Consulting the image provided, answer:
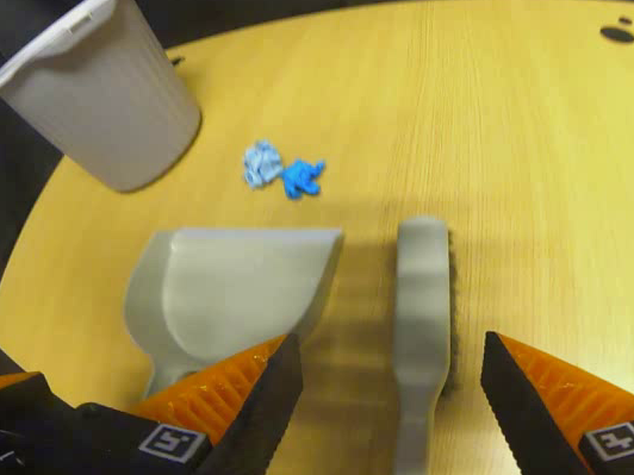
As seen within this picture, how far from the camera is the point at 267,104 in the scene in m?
0.467

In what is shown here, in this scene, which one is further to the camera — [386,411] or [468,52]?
[468,52]

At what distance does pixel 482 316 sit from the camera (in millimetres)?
253

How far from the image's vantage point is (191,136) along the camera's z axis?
46.3 cm

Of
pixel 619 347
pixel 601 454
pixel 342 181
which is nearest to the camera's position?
pixel 601 454

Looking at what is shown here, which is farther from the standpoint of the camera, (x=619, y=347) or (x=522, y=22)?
(x=522, y=22)

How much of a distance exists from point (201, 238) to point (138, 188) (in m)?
0.163

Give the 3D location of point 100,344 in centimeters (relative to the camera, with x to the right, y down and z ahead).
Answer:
(-24.3, 13.8, 36.0)

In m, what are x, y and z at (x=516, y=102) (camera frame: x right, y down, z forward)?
(0.209, -0.161, 0.340)

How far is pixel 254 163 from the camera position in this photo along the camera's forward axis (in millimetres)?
383

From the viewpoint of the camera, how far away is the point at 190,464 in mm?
70

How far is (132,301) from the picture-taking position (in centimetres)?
31.9

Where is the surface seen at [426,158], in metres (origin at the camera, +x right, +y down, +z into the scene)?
(0.102, -0.084, 0.342)

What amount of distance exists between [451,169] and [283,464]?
1.052 ft

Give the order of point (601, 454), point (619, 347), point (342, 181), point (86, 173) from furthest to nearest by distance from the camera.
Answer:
1. point (86, 173)
2. point (342, 181)
3. point (619, 347)
4. point (601, 454)

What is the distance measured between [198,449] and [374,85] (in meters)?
0.448

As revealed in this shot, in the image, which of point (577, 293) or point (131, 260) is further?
point (131, 260)

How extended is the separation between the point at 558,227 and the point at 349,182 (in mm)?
195

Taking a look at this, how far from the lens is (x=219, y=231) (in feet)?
1.214

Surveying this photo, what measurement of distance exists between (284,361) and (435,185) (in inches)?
9.62

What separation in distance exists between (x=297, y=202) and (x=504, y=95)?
0.259 metres

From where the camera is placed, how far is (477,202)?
0.986ft

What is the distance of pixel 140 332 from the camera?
298mm
